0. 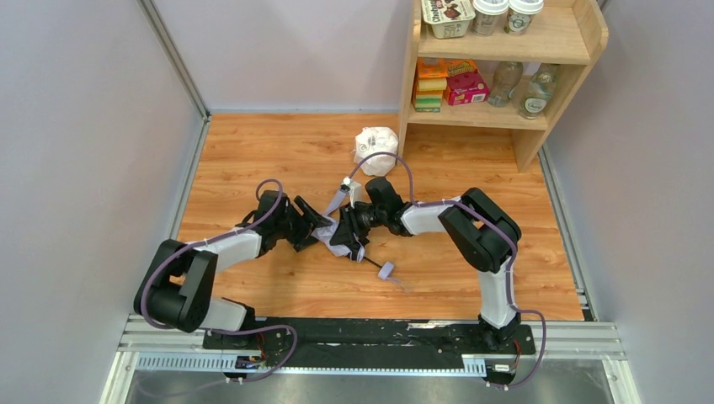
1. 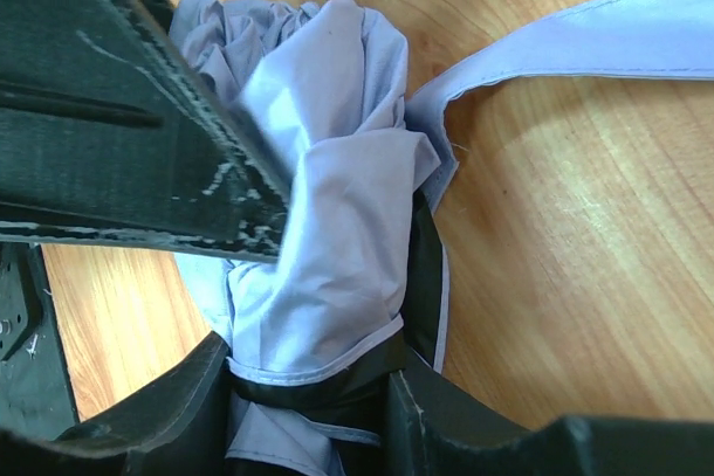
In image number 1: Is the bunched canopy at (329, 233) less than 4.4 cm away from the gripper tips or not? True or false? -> False
